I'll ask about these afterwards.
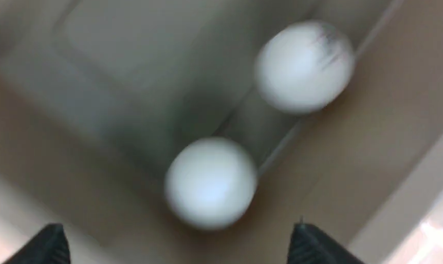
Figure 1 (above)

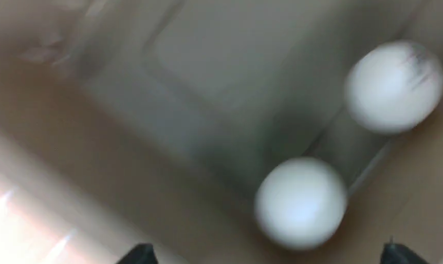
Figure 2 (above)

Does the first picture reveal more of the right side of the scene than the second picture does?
Yes
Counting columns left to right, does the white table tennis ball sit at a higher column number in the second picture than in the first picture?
Yes
